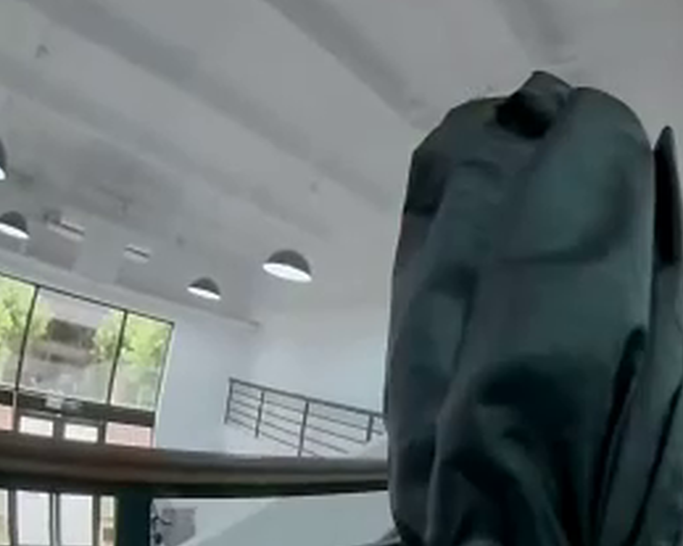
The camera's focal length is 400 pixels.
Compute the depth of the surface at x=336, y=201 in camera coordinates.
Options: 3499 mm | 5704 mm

5704 mm

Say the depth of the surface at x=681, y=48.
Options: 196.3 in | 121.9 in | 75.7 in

75.7 in

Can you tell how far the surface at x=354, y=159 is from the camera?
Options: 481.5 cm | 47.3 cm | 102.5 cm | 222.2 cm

481.5 cm

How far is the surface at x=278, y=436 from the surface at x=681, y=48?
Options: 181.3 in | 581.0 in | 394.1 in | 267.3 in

267.3 in

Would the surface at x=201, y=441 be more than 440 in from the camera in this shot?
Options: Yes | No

No

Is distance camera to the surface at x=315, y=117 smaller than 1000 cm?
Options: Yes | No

Yes

